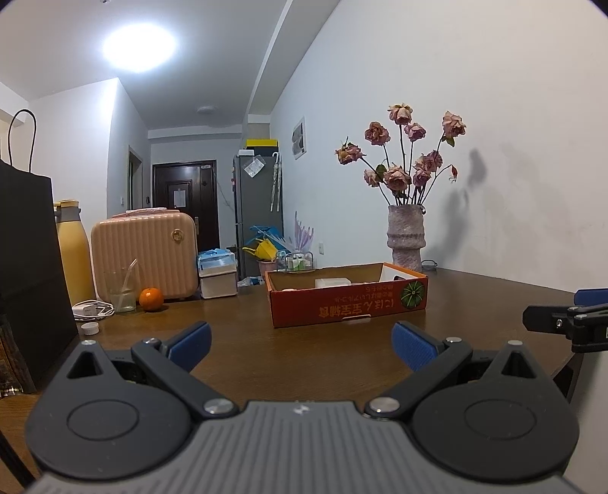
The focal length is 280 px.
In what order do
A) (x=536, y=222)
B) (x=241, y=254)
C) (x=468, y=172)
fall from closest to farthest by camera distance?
(x=536, y=222) < (x=468, y=172) < (x=241, y=254)

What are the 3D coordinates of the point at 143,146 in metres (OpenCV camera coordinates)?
(-2.606, -1.741, 3.883)

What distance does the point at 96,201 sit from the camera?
2.306 m

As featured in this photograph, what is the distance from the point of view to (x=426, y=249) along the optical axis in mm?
1124

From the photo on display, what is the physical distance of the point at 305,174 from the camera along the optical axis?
254.1 cm

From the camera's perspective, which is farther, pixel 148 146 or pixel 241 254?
pixel 148 146

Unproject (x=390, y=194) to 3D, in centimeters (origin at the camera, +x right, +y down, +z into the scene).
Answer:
(44.6, -30.0, 138.7)

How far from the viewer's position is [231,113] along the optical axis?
398.1 cm

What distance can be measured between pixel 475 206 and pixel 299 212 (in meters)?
2.105

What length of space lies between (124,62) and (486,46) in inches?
121.63

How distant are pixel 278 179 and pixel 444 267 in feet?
8.837

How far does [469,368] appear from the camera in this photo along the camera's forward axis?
81mm

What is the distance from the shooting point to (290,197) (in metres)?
3.075

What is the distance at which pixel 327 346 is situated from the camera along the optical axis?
42.6 cm

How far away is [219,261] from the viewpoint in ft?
2.420

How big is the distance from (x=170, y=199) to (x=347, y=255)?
3911 millimetres

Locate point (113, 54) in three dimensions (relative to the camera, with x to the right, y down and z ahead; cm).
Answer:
(-185.2, -194.3, 177.1)

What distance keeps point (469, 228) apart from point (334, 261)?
1254 mm

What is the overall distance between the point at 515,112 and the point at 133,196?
4.481 m

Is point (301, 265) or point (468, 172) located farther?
point (301, 265)

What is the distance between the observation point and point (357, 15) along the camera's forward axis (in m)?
1.306

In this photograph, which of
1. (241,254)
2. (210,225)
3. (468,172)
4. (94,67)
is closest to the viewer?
(468,172)

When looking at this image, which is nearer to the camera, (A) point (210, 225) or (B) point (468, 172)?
(B) point (468, 172)
